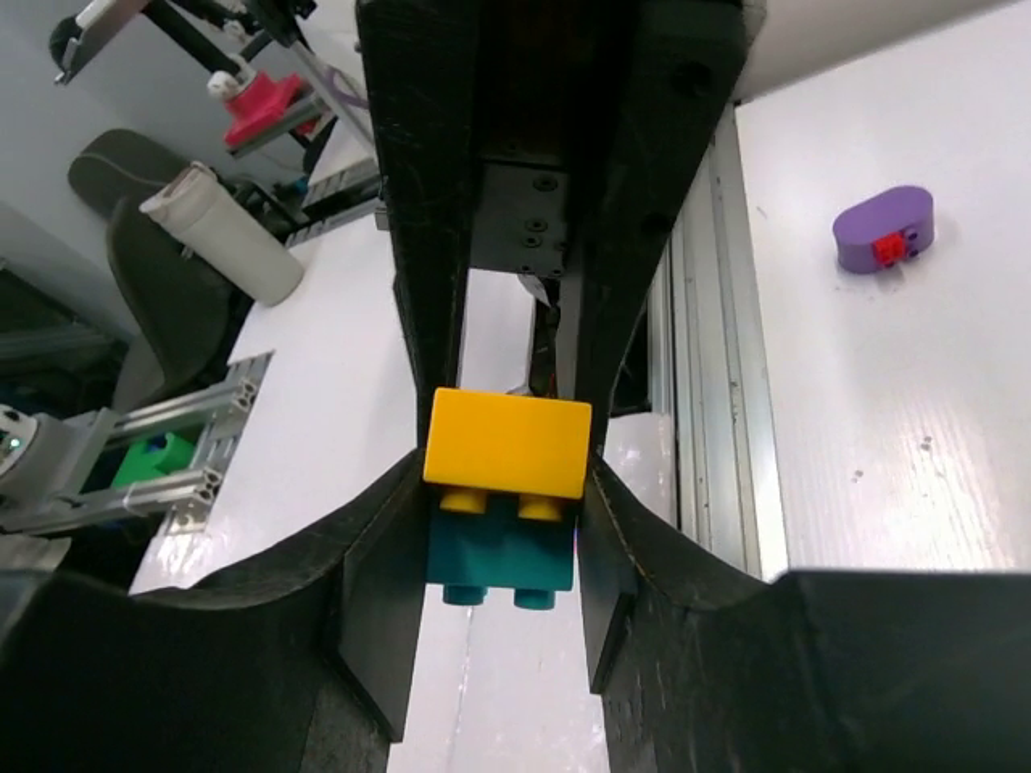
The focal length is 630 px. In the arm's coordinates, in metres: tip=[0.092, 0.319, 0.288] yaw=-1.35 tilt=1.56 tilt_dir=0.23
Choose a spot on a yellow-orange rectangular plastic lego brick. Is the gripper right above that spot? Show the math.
Yellow-orange rectangular plastic lego brick: pixel (513, 443)
Spot straight below the gripper: (504, 463)
Offset right in the image ≈ 0.014 m
Offset up in the image ≈ -0.010 m, after correcting for the viewing angle (in raw pixels, the point is above the landing spot)
Image right, in the arm's axes = (cos(yaw), sin(yaw)) = (cos(-1.35), sin(-1.35)) = (0.219, -0.976)
Image up, in the arm's axes = (-sin(yaw), cos(yaw)) = (0.976, 0.219)
Move = offset right × image right + offset up × image up = 0.014 × (0.219, -0.976) + (-0.010) × (0.976, 0.219) = (-0.007, -0.016) m
Target = tip + move = (0.092, 0.319) + (-0.007, -0.016) = (0.085, 0.303) m
Length of the move = √((-0.007)² + (-0.016)²) = 0.017 m
Lined up (within 0.02 m)? 0.017 < 0.02, so yes
